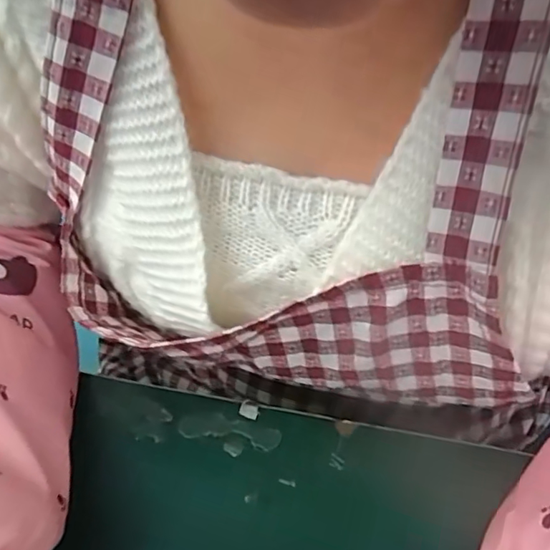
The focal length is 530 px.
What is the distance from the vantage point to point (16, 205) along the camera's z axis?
28.2 cm

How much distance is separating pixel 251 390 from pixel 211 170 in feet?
0.525

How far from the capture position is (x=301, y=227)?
0.724 ft

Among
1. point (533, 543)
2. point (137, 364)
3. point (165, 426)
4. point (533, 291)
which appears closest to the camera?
point (533, 543)

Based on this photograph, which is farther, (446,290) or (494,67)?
(446,290)

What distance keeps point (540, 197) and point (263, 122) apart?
10.5 cm

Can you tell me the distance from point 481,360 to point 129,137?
16.7 centimetres

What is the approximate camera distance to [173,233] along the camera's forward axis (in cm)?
22.1

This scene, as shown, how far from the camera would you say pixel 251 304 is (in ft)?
0.819

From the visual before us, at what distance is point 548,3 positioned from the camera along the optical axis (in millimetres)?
146

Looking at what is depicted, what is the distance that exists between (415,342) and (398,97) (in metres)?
0.098

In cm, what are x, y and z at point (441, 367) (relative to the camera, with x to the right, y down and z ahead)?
(7.1, 4.0, 22.6)

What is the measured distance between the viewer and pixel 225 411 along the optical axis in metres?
0.273

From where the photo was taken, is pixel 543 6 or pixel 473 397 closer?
pixel 543 6

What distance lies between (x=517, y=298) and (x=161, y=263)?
0.475 ft

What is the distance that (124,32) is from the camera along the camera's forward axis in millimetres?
190

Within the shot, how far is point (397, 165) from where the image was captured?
192mm

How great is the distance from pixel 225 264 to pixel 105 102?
0.270ft

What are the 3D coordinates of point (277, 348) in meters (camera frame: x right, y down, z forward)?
(0.001, 0.034, 0.245)

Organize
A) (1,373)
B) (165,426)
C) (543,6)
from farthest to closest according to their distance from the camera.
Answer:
1. (165,426)
2. (1,373)
3. (543,6)

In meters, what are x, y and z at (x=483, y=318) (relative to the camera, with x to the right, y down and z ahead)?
(0.077, 0.016, 0.196)

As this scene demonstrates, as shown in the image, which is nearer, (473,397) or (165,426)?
(473,397)

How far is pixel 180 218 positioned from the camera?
0.712 ft
